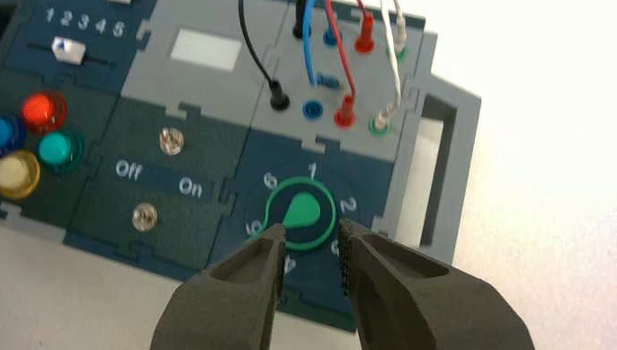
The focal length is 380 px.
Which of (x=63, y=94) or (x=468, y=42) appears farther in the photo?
(x=468, y=42)

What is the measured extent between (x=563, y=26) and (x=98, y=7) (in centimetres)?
40.7

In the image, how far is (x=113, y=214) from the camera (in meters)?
0.249

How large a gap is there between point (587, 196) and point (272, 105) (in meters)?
0.275

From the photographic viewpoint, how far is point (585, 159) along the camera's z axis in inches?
13.26

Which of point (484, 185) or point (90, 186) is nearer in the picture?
point (90, 186)

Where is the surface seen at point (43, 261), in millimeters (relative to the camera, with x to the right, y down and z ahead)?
(-237, 77, 329)

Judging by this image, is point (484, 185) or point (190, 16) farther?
point (484, 185)

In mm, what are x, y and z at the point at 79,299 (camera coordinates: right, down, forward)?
(-198, 108, 322)

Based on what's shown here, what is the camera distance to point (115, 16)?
0.921 ft

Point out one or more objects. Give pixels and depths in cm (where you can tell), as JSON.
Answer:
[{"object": "black-plugged wire", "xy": [243, 20]}, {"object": "green knob", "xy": [300, 210], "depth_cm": 22.5}, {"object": "red-plugged wire", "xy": [338, 42]}, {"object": "blue wire", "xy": [307, 38]}, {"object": "box", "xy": [210, 70], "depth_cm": 27.0}, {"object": "grey socket panel", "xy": [276, 64], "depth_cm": 26.9}]

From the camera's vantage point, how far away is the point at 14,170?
0.818ft

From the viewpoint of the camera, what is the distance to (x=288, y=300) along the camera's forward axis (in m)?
0.234

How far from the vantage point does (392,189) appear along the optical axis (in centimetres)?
24.8

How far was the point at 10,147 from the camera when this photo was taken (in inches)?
10.10

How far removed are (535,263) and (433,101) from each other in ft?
0.547

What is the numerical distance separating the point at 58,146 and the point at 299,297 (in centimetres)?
19.0

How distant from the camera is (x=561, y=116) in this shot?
1.133 feet
